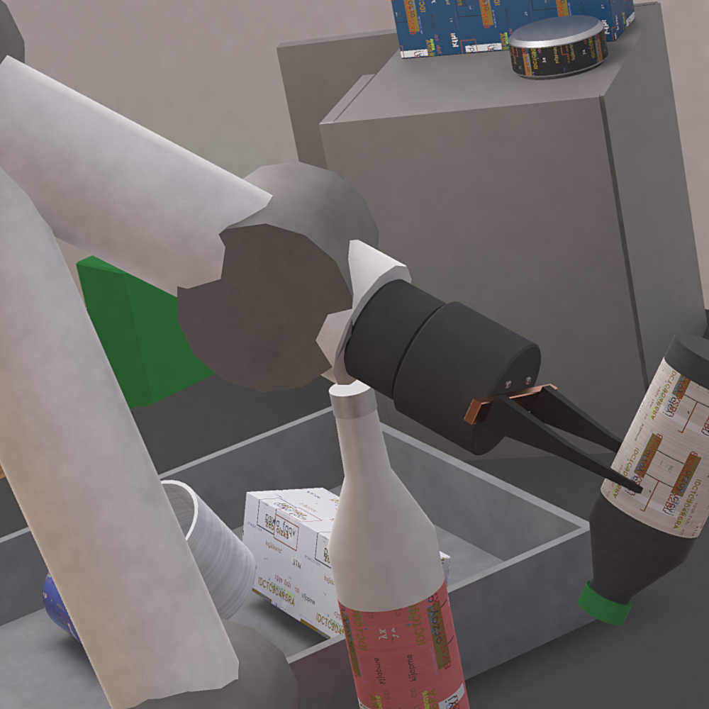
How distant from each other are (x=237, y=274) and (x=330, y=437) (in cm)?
78.2

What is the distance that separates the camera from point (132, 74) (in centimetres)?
499.3

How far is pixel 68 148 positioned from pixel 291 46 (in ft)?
3.50

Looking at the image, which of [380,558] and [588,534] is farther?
[588,534]

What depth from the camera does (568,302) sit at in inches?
89.45

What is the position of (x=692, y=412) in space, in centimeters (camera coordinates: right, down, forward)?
(19.3, 3.3, 148.8)

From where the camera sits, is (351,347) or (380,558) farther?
(380,558)

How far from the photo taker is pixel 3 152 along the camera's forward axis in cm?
149.3

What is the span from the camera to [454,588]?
1.96 m

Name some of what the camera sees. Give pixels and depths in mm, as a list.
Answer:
- can (558, 47): 2252 mm

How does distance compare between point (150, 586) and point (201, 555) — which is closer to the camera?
point (150, 586)

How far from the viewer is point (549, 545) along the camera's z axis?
1995 millimetres

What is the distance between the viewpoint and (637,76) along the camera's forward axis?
2.33 meters

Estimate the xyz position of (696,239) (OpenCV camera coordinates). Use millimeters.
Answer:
(582, -195, 4435)

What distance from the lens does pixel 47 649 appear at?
2.15 meters

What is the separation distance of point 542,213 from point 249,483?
1.155ft

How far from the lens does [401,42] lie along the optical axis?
2418 millimetres

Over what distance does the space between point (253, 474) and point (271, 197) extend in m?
0.74
